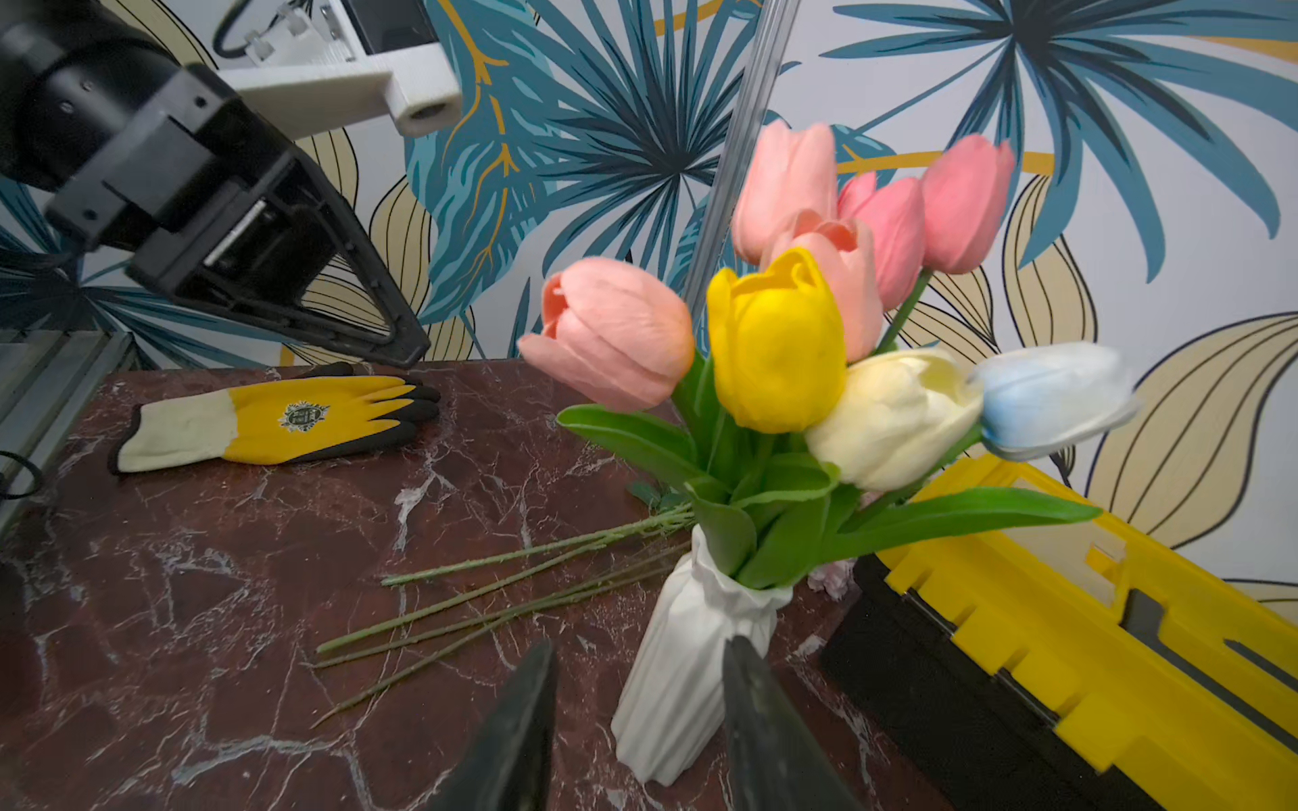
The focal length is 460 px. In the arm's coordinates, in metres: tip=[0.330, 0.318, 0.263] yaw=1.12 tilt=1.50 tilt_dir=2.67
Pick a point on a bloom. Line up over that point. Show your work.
Bloom: at (615, 342)
Where the gripper would land: below the picture
Offset right in the picture ≈ -0.019 m
Offset up in the picture ≈ 0.042 m
Picture right, in the arm's axes = (cos(yaw), sin(yaw)) = (cos(1.12), sin(1.12)) = (0.436, 0.900)
Picture up, in the arm's axes = (-sin(yaw), cos(yaw)) = (-0.900, 0.436)
Move = offset right × picture right + offset up × picture up = -0.019 × (0.436, 0.900) + 0.042 × (-0.900, 0.436) = (-0.046, 0.001) m
New position = tip + move = (0.330, 0.318) + (-0.046, 0.001) = (0.284, 0.319) m
Distance to move = √((-0.046)² + 0.001²) = 0.046 m
Lined up before moving (within 0.02 m)? 0.046 ≥ 0.02, so no
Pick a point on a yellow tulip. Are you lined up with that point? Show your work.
Yellow tulip: at (773, 311)
Where the gripper would land: below the picture
Offset right in the picture ≈ 0.013 m
Offset up in the picture ≈ 0.040 m
Picture right, in the arm's axes = (cos(yaw), sin(yaw)) = (cos(1.12), sin(1.12)) = (0.436, 0.900)
Picture up, in the arm's axes = (-sin(yaw), cos(yaw)) = (-0.900, 0.436)
Move = offset right × picture right + offset up × picture up = 0.013 × (0.436, 0.900) + 0.040 × (-0.900, 0.436) = (-0.030, 0.029) m
New position = tip + move = (0.330, 0.318) + (-0.030, 0.029) = (0.300, 0.347) m
Distance to move = √((-0.030)² + 0.029²) = 0.042 m
Lined up (within 0.02 m)? 0.042 ≥ 0.02, so no
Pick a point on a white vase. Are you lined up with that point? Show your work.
White vase: at (669, 714)
Where the gripper would land: below the picture
Offset right in the picture ≈ 0.061 m
Offset up in the picture ≈ 0.076 m
Picture right, in the arm's axes = (cos(yaw), sin(yaw)) = (cos(1.12), sin(1.12)) = (0.436, 0.900)
Picture up, in the arm's axes = (-sin(yaw), cos(yaw)) = (-0.900, 0.436)
Move = offset right × picture right + offset up × picture up = 0.061 × (0.436, 0.900) + 0.076 × (-0.900, 0.436) = (-0.042, 0.088) m
New position = tip + move = (0.330, 0.318) + (-0.042, 0.088) = (0.288, 0.406) m
Distance to move = √((-0.042)² + 0.088²) = 0.098 m
Lined up (within 0.02 m)? 0.098 ≥ 0.02, so no
